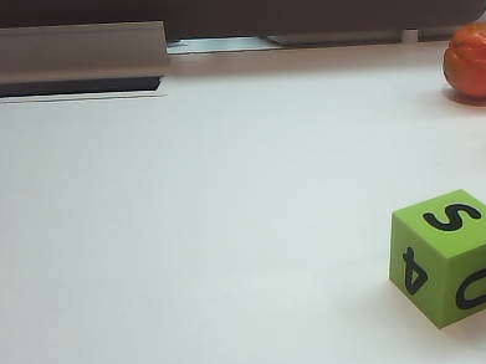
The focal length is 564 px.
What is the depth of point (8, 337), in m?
0.316
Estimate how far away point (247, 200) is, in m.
0.433
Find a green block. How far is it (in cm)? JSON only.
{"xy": [454, 256], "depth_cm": 28.7}
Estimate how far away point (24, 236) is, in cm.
40.0
